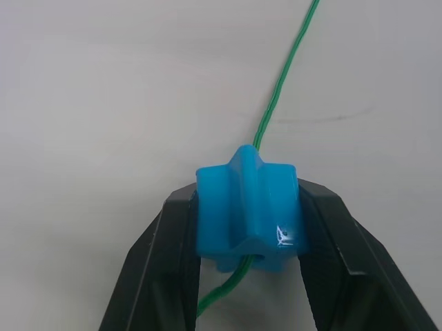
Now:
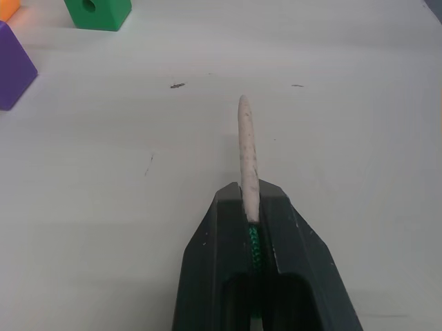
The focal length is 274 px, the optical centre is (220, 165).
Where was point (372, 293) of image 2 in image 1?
out of view
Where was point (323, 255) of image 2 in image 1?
on the gripper
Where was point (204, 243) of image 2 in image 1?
on the gripper
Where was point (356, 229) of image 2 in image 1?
out of view
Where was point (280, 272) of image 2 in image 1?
on the gripper
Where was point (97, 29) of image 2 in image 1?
out of view
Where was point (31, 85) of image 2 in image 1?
out of view
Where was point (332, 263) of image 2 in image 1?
on the gripper
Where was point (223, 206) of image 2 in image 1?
on the gripper
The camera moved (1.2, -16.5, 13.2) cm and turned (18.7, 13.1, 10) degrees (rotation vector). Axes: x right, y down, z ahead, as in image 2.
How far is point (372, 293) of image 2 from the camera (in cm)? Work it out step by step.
In image 1: out of view, so can't triangulate
Depth by eye ≈ 8.5 cm
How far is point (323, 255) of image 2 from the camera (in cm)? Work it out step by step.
In image 1: it moves with the camera, so can't triangulate
Depth by eye ≈ 6.4 cm
